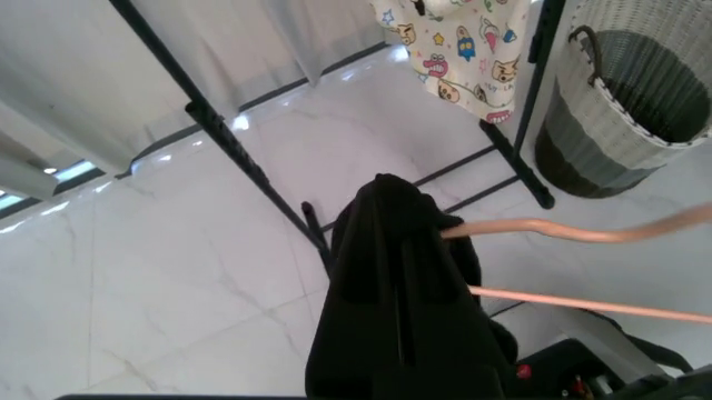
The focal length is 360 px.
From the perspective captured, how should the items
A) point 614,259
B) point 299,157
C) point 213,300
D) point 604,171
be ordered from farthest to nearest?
point 299,157
point 213,300
point 614,259
point 604,171

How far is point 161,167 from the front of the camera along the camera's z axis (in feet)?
4.898

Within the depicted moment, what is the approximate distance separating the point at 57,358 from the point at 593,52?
5.853 ft

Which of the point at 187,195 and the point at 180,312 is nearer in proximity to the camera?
the point at 180,312

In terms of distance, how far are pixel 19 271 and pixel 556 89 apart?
6.476 ft

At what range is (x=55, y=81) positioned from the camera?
118.4cm

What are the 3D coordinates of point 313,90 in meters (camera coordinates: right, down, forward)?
(-0.177, -0.475, 1.530)

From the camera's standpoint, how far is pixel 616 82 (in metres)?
1.094

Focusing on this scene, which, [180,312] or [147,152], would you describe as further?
[147,152]

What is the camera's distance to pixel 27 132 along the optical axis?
128.3 cm

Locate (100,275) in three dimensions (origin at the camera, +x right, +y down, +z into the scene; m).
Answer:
(-0.937, 0.270, 1.312)

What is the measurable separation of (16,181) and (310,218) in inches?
44.57

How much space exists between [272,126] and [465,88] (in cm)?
99.0

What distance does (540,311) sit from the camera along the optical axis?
38.79 inches

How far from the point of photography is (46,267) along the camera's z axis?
4.490 feet

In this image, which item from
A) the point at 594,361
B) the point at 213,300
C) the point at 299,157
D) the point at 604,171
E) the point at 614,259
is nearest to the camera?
the point at 594,361

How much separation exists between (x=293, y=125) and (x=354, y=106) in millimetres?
260

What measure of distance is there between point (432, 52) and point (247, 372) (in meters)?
0.998

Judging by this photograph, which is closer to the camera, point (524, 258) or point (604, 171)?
point (604, 171)

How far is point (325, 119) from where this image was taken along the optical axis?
56.98 inches

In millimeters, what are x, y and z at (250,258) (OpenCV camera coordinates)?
(-356, 194, 1233)

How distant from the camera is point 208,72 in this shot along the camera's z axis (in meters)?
1.361

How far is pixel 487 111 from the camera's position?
64.4cm
